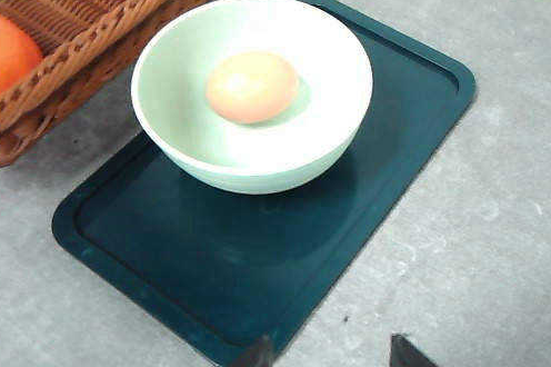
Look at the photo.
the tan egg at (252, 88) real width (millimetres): 59
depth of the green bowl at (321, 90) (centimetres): 32
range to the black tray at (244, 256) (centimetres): 30
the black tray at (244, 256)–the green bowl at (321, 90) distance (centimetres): 12
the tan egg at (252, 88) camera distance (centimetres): 31
